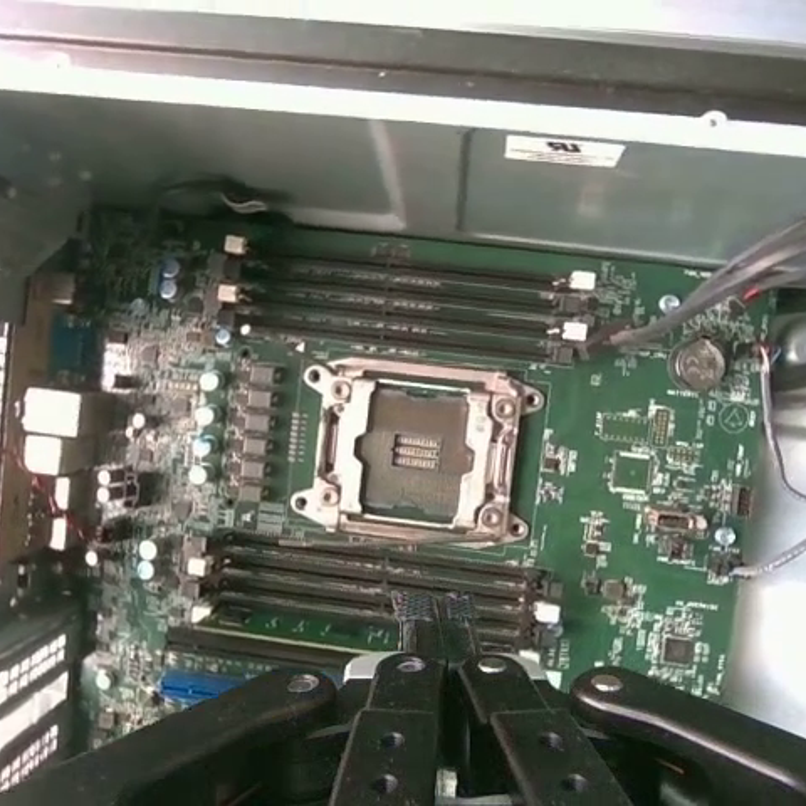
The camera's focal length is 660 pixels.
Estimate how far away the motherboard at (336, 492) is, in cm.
28.6
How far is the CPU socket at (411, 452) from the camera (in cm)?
27.9
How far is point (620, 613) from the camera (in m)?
0.283
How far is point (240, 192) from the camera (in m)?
0.259
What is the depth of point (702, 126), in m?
0.132
